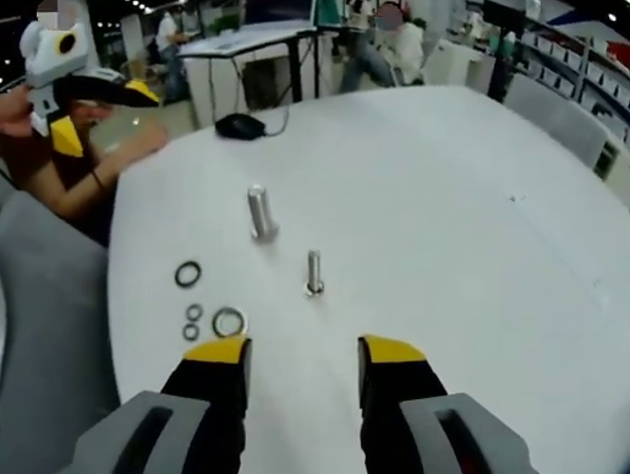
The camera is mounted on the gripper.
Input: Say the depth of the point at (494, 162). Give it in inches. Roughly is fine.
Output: Estimated at 16 inches.
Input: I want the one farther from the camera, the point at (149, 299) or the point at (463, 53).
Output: I think the point at (463, 53).
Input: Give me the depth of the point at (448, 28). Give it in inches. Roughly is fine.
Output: 97 inches or so.
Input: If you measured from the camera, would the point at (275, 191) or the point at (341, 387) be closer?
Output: The point at (341, 387) is nearer the lens.
